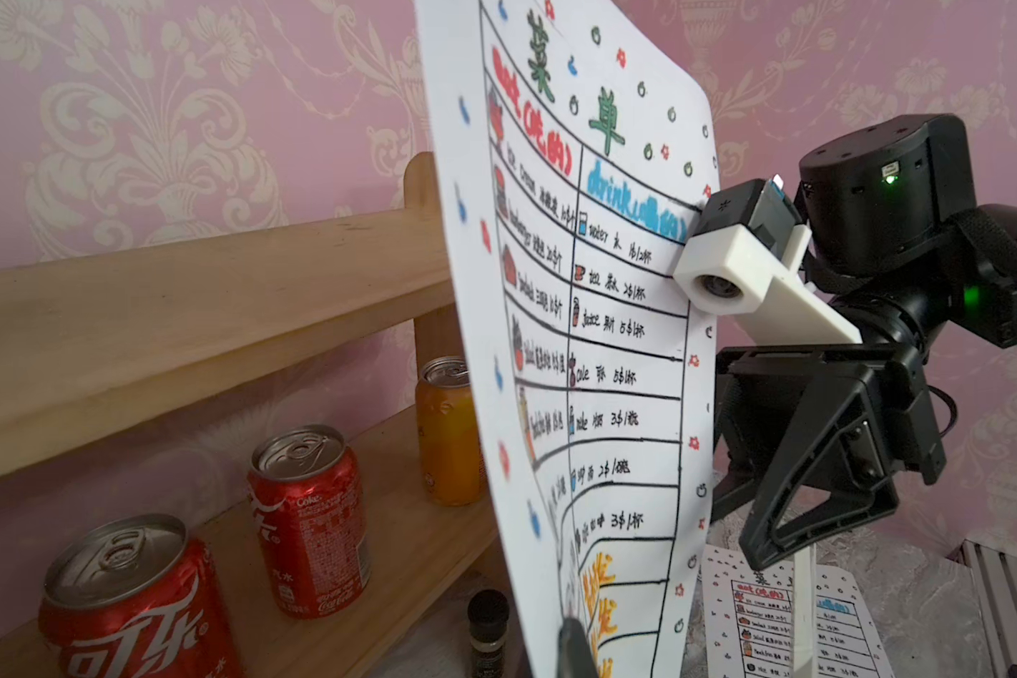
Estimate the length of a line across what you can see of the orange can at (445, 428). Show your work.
Physical size ≈ 12.2 cm
Opposite edges: (434, 360), (459, 505)
Size in pixels = √((459 − 434)² + (505 − 360)²) = 147 px
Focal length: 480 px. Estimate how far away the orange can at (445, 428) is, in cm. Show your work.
Depth = focal length × physical size ÷ size in pixels = 480 × 12.2 ÷ 147 = 39.8 cm
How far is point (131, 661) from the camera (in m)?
0.218
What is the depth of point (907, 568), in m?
0.688
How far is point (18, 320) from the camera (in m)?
0.209
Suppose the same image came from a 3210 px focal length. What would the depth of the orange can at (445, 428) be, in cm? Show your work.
Depth = focal length × physical size ÷ size in pixels = 3210 × 12.2 ÷ 147 = 266.4 cm
